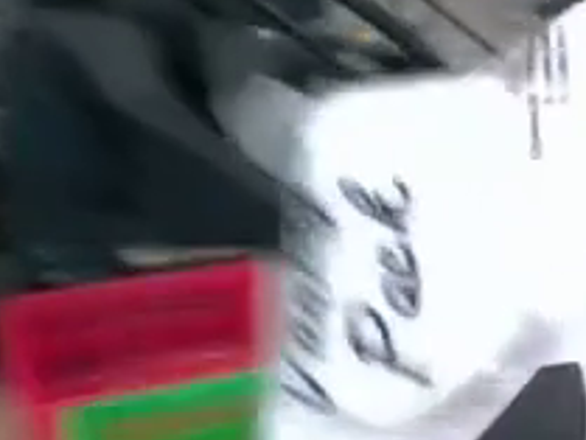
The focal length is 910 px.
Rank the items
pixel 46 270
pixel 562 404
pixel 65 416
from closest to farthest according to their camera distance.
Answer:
pixel 562 404 < pixel 65 416 < pixel 46 270

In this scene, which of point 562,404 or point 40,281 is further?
point 40,281

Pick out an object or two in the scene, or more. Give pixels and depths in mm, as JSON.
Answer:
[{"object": "white packet", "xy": [447, 306], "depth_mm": 154}]

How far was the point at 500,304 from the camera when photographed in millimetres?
148

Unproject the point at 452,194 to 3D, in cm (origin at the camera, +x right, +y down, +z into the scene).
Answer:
(2.8, -0.4, 15.4)

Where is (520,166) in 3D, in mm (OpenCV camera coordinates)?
(38, -9, 148)

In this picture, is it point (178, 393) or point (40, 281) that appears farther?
point (40, 281)

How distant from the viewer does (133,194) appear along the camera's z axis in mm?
224

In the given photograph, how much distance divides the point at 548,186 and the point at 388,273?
0.109 ft

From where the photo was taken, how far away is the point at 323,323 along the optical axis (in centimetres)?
17.1

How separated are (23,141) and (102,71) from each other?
0.02 m

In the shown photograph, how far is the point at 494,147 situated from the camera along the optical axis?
15.1 centimetres

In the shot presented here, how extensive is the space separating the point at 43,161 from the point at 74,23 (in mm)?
33

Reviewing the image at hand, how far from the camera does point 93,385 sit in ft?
1.85

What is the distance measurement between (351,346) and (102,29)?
0.353 ft

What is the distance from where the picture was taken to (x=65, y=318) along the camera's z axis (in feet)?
1.86

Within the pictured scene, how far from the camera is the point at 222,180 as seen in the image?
0.658ft

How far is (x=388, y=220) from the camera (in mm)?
163
